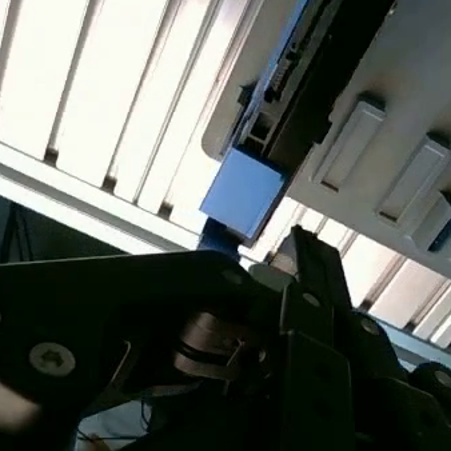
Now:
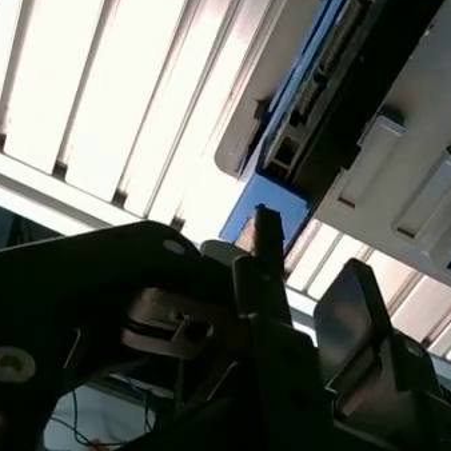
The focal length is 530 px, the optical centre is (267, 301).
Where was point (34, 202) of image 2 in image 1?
[27, 188]
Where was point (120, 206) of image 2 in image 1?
[110, 191]
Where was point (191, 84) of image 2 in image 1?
[178, 71]
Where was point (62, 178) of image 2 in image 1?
[53, 164]
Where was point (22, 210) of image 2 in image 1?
[16, 197]
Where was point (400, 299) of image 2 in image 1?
[385, 282]
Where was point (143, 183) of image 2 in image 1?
[132, 169]
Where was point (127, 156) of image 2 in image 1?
[117, 142]
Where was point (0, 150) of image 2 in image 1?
out of view
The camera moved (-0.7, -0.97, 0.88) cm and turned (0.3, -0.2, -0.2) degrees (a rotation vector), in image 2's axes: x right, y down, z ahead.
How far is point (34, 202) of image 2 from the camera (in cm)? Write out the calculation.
Match in image 1: (27, 188)
Lens distortion: small
Corrected for the turn = (27, 188) rotated by (-0.3, 0.2, 0.2) degrees = (30, 190)
Parallax in y = 190 - 202 = -12 px
Pixels from centre = 190 - 301 = -111 px
Depth = (focal length * move down - pixels from centre * move ahead) / parallax = (530 * (-0.97) - (-111) * 0.88) / (-12) = (-514.1 - (-97.68)) / (-12) = -416.42 / (-12) = 34.7 cm
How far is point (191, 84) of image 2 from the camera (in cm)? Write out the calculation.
Match in image 1: (178, 71)
Lens distortion: small
Corrected for the turn = (178, 71) rotated by (-0.3, 0.2, 0.2) degrees = (181, 74)
Parallax in x = 181 - 191 = -10 px
Pixels from centre = 181 - 267 = -86 px
Depth = (focal length * move right - pixels from centre * move ahead) / parallax = (530 * (-0.7) - (-86) * 0.88) / (-10) = (-371 - (-75.68)) / (-10) = -295.32 / (-10) = 29.5 cm
